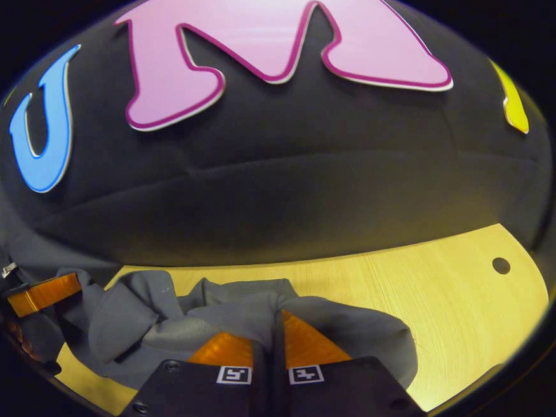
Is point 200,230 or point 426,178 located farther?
point 200,230

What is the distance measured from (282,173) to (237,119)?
0.278 feet

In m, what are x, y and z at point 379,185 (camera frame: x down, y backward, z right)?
(-0.034, -0.233, 0.128)

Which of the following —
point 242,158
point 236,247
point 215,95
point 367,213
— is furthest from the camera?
point 236,247

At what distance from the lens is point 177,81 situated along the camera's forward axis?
0.465 ft

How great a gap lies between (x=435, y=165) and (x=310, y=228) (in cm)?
20.9

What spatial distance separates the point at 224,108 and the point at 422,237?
398 mm

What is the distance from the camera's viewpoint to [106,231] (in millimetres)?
317

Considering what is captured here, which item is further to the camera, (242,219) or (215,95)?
(242,219)

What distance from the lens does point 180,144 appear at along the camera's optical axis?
0.194 metres

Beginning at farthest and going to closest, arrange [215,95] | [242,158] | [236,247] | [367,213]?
[236,247], [367,213], [242,158], [215,95]

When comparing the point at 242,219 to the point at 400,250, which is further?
the point at 400,250

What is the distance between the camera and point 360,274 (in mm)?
325

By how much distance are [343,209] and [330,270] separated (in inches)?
6.11

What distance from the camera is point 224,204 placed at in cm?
25.9

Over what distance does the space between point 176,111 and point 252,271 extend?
1.099ft

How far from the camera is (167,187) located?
23.6 centimetres

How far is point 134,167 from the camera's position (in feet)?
0.692

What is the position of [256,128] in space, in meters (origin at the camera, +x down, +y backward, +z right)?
(-0.090, -0.186, -0.020)

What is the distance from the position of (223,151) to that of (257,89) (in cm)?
8.2

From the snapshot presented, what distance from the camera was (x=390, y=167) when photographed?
0.699 feet

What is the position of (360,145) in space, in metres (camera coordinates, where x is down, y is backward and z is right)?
(-0.077, -0.196, 0.089)

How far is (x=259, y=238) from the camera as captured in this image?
31.5cm
